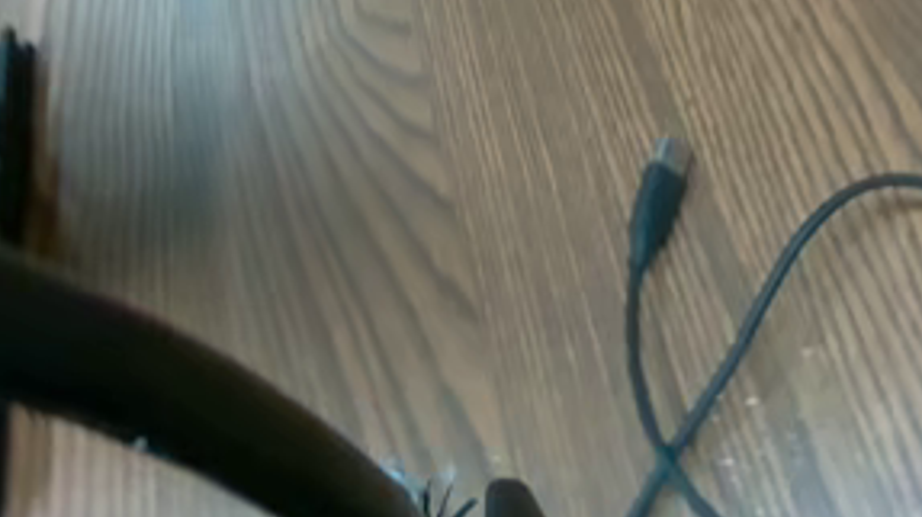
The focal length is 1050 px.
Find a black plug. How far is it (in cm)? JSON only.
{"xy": [663, 181], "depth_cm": 36.2}
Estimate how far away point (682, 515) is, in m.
0.309
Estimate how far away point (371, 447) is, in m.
0.358
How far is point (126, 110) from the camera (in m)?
0.496
